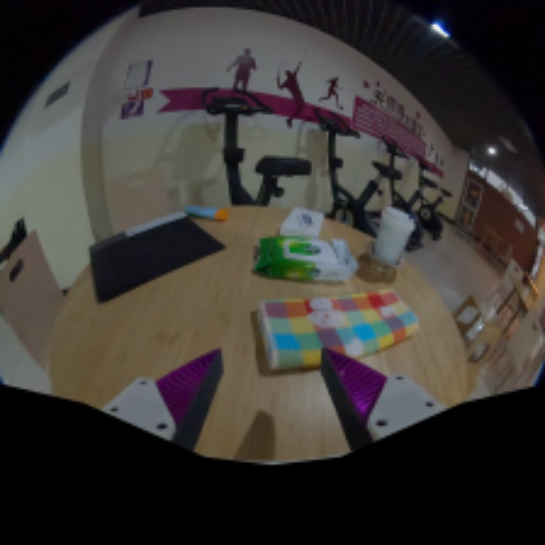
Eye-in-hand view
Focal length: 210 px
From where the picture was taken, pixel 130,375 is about 21.6 cm away.
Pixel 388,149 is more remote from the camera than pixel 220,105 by 127.9 cm.
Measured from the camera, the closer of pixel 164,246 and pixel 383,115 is pixel 164,246.
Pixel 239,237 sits 55.0 cm from the camera.
